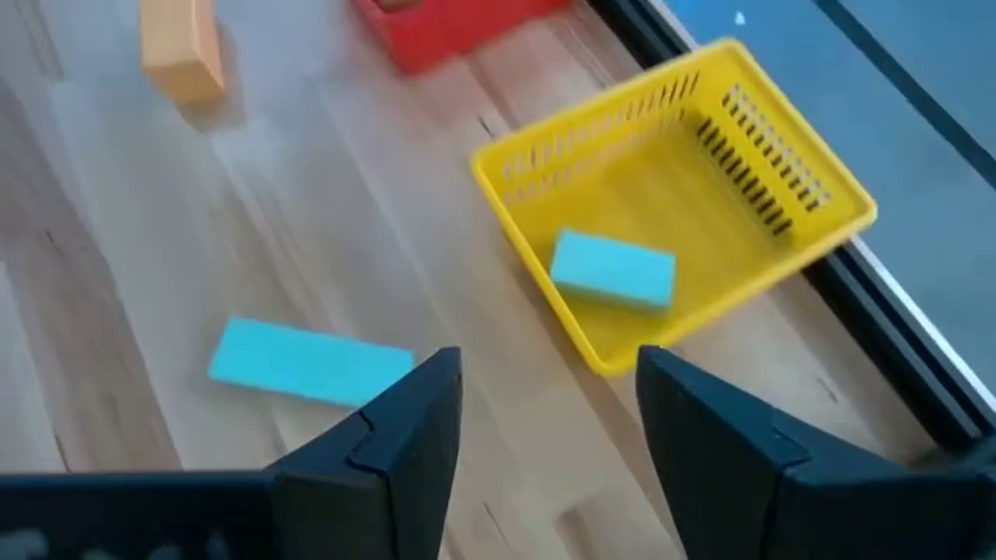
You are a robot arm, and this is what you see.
[request] Where should a text box go to avoid covering the yellow bin at [685, 204], left or right?
[reply] left
[request] For a product photo, which of the teal block at [610, 269] or the yellow bin at [685, 204] would fit in the smaller light tent?
[reply] the teal block
[request] Compared with the yellow bin at [685, 204], is the teal block at [610, 269] the object that calls for a wider grip from the robot hand?
[reply] no
